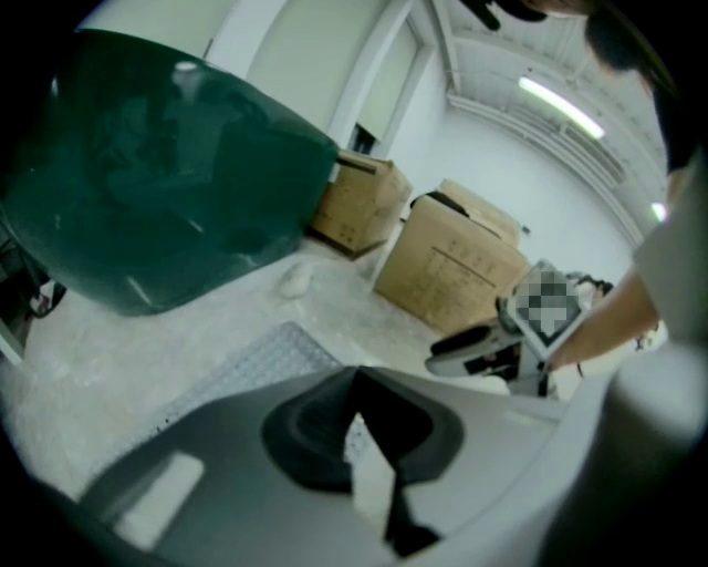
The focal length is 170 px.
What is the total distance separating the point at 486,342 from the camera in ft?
0.507

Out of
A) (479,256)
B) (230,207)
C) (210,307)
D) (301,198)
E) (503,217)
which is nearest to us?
(230,207)

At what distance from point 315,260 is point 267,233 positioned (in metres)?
0.306

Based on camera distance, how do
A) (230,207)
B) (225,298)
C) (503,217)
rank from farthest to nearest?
1. (503,217)
2. (225,298)
3. (230,207)

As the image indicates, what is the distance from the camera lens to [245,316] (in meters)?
0.423

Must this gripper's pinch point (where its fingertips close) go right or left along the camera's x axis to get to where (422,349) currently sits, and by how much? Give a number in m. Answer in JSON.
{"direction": "right", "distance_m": 0.237}

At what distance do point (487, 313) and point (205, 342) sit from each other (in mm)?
904

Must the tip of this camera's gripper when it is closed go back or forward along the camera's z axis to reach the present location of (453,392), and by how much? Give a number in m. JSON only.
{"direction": "back", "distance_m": 0.049}

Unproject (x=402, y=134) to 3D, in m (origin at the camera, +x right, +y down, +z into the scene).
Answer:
(0.555, -1.769, 1.531)

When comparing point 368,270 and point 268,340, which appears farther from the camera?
point 368,270

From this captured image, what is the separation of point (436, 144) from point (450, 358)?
3547 mm

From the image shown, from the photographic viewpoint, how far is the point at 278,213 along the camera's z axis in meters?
0.499

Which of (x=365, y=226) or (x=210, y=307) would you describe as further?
(x=365, y=226)

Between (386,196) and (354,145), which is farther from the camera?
(354,145)

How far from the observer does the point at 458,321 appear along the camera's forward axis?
2.000 ft

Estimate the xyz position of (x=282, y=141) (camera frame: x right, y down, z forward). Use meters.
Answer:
(-0.182, -0.361, 0.322)

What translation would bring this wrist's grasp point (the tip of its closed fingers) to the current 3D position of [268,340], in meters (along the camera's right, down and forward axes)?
(-0.233, 0.092, 0.282)

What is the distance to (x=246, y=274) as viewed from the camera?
0.541 metres

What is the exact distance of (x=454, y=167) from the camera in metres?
2.275

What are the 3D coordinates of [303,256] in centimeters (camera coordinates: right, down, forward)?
(-25.1, -13.7, 78.7)

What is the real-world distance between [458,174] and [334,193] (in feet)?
9.185

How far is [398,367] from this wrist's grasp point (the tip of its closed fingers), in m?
0.427

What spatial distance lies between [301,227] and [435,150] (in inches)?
123.66

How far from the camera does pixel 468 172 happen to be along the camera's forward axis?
219.0 centimetres

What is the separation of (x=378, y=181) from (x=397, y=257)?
36.0cm

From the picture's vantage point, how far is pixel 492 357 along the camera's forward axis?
143mm

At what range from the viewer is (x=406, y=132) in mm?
1558
